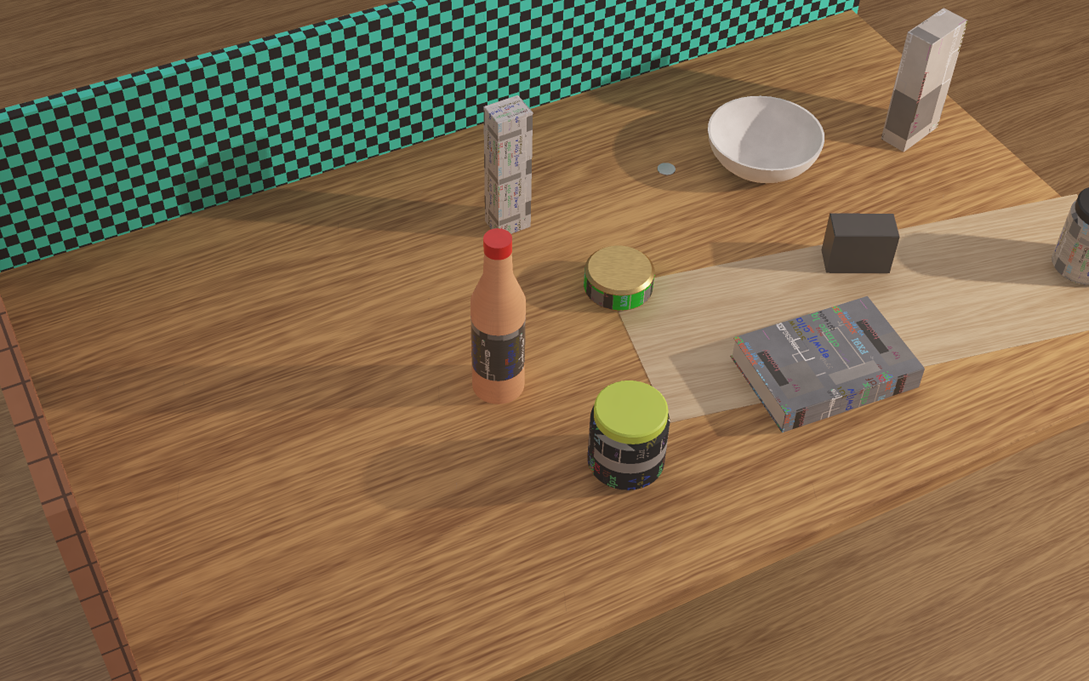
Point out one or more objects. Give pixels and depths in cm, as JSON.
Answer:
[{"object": "bowl", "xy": [765, 138], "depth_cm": 194.6}, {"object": "block", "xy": [860, 243], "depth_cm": 174.3}]

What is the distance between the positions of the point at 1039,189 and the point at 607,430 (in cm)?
77.7

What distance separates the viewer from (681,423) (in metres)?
1.615

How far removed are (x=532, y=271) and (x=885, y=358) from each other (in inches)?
17.35

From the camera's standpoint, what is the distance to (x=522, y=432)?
5.254 feet

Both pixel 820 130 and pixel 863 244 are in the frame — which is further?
pixel 820 130

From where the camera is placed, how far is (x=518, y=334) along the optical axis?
5.106 ft

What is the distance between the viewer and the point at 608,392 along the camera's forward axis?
1519mm

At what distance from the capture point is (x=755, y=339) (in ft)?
5.442

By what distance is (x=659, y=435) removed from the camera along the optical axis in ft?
4.928

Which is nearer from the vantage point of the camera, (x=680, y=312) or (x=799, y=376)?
(x=799, y=376)

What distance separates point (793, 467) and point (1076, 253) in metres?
0.479

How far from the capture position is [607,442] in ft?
4.913

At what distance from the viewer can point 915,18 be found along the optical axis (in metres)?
3.782

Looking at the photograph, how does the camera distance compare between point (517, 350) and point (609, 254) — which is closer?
point (517, 350)

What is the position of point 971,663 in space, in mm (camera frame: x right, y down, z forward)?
(741, 561, 2483)

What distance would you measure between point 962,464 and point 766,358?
0.245m

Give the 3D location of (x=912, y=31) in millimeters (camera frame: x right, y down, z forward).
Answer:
(471, -395, 1831)
